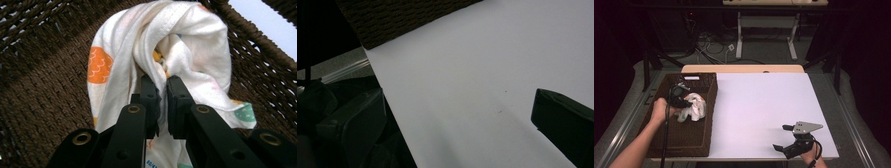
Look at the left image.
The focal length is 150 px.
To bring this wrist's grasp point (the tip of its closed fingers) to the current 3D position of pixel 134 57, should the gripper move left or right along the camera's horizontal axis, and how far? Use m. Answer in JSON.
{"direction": "left", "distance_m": 0.020}

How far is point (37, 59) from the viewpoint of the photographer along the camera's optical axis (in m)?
0.191

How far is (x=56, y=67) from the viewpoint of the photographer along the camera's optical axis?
0.617 ft

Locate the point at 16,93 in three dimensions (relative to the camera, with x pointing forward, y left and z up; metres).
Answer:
(0.183, 0.161, -0.011)

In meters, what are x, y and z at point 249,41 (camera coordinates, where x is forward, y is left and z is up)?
(0.128, -0.086, 0.037)

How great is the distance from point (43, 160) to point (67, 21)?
169 millimetres

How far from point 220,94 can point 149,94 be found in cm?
7.1

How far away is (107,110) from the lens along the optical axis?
0.120m

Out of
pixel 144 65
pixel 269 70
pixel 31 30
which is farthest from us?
pixel 31 30

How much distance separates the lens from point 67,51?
0.618 feet

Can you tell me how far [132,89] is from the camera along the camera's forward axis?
0.122 m

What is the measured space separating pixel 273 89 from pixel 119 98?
0.148 metres

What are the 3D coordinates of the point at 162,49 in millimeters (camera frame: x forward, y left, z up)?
(123, -11, 28)

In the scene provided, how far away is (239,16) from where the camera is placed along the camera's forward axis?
121 millimetres

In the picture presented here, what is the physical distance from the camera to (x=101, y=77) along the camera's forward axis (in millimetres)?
130

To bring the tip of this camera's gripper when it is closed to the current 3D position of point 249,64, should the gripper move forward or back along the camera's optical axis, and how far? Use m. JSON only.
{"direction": "forward", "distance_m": 0.036}

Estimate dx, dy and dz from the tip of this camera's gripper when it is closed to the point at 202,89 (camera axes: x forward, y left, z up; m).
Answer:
(0.015, -0.035, -0.002)

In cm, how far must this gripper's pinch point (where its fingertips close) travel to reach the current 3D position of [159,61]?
2.0

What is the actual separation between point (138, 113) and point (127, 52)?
0.164ft

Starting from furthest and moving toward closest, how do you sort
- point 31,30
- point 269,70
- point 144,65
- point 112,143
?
point 31,30, point 269,70, point 144,65, point 112,143

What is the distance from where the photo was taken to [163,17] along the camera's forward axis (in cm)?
10.0

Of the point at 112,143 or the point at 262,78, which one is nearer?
the point at 112,143

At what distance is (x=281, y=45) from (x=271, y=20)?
3.3 cm

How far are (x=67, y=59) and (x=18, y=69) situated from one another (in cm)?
6.3

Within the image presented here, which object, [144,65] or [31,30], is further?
[31,30]

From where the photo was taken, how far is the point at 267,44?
11.9 cm
